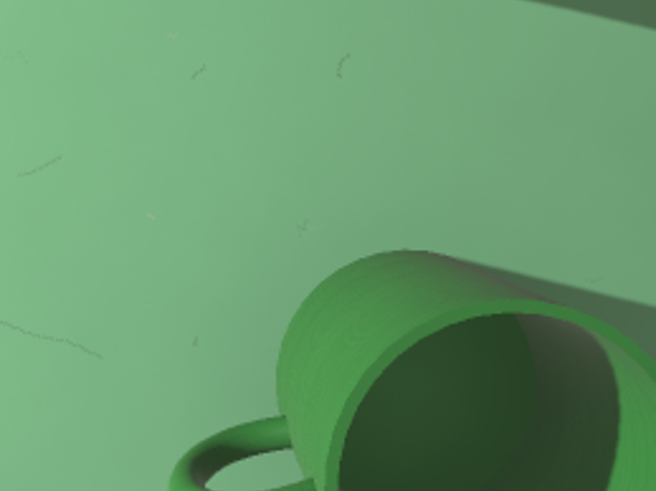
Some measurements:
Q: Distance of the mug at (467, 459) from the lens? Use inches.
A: about 13.6 in
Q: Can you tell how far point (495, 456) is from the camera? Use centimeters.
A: about 34.7 cm
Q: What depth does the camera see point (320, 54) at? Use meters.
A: about 0.327 m
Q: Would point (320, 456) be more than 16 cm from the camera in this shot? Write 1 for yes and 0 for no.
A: 1
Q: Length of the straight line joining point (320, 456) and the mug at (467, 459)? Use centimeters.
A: about 11.0 cm
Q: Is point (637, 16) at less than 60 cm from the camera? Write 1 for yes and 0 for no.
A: 1
